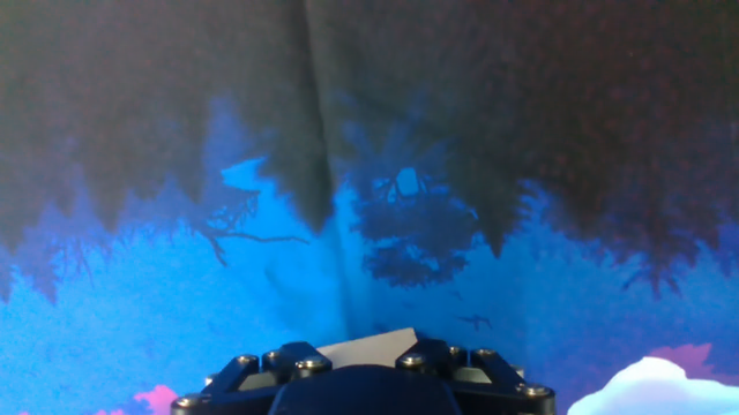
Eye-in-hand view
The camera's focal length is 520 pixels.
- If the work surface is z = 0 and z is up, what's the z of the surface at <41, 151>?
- ~0.0 inches
